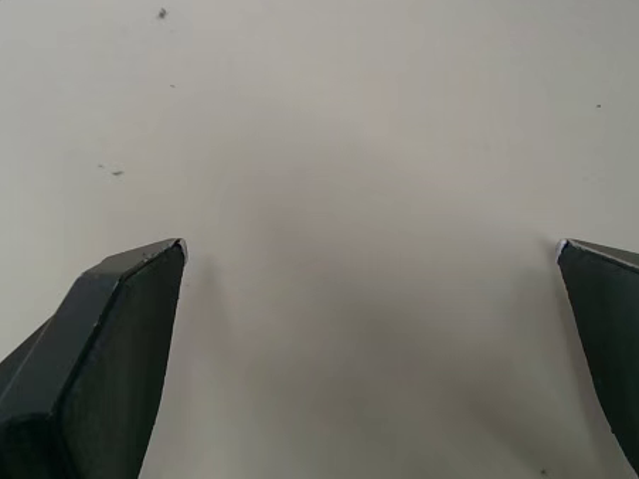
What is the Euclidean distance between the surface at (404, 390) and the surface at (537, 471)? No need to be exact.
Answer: 25 millimetres
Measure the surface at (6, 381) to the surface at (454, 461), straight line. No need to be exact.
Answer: 68 millimetres
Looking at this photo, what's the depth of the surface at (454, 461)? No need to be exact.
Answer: 94 millimetres
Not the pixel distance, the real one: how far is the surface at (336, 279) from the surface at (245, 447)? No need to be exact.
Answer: 35 millimetres
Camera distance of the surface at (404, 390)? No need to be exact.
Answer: 100 millimetres
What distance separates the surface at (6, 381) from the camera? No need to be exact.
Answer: 65 millimetres
